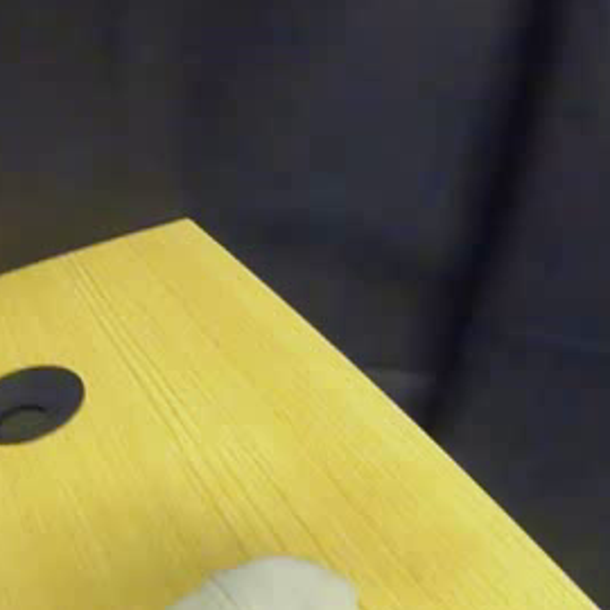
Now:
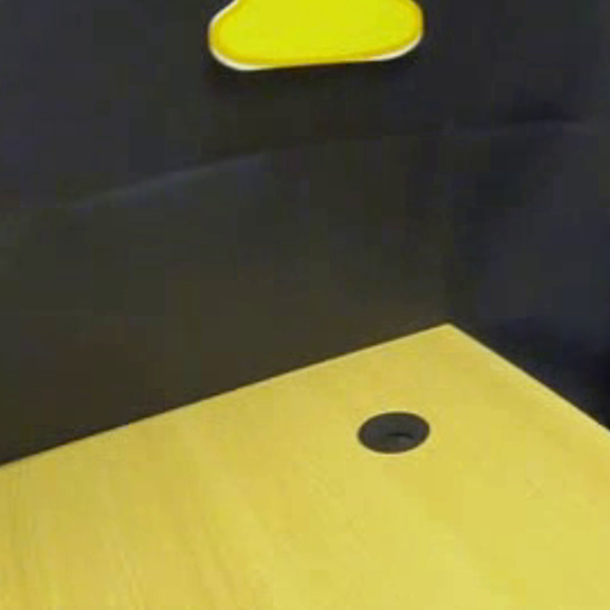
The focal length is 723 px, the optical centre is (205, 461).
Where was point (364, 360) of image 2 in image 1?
[41, 278]
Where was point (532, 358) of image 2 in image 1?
[313, 269]
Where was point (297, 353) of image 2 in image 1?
out of view
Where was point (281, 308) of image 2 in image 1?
out of view
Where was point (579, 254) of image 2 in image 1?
[386, 115]
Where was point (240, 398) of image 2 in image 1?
out of view
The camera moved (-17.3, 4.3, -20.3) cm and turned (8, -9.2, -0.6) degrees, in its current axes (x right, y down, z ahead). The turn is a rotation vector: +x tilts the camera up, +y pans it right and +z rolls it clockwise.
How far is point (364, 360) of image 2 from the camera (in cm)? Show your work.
Same point in image 1: (41, 278)
Lens distortion: too large to triangulate
Estimated depth ≈ 61.4 cm
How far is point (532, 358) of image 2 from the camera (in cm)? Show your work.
Same point in image 1: (313, 269)
Lens distortion: too large to triangulate
Estimated depth ≈ 62.9 cm
